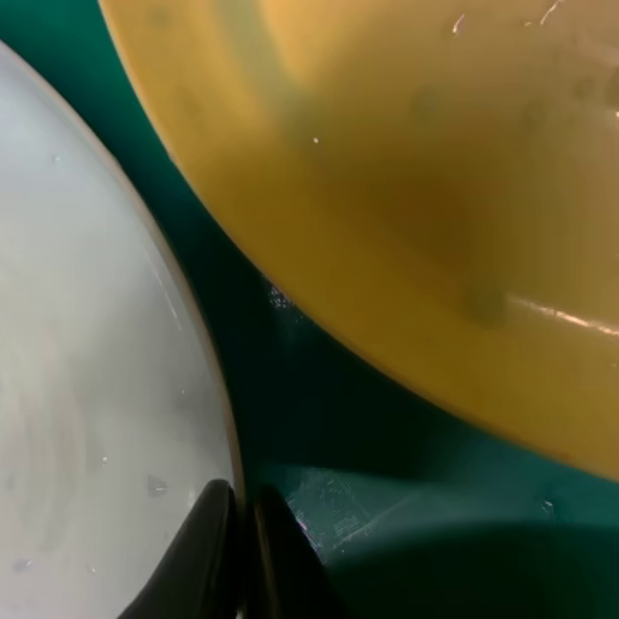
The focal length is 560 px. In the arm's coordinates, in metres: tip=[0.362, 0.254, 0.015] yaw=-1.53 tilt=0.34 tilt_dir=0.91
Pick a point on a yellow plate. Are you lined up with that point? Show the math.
Yellow plate: pixel (468, 207)
Going straight down, the gripper lands at: (258, 471)
Error right in the picture ≈ 0.034 m
Error up in the picture ≈ 0.052 m
Picture right, in the arm's axes = (cos(yaw), sin(yaw)) = (cos(-1.53), sin(-1.53)) = (0.041, -0.999)
Picture up, in the arm's axes = (-sin(yaw), cos(yaw)) = (0.999, 0.041)
Move = error right × picture right + error up × picture up = 0.034 × (0.041, -0.999) + 0.052 × (0.999, 0.041) = (0.053, -0.032) m
Goal = tip + move = (0.362, 0.254) + (0.053, -0.032) = (0.415, 0.222) m
Length of the move = √(0.053² + (-0.032)²) = 0.062 m
Lined up (within 0.02 m)? 0.062 ≥ 0.02, so no
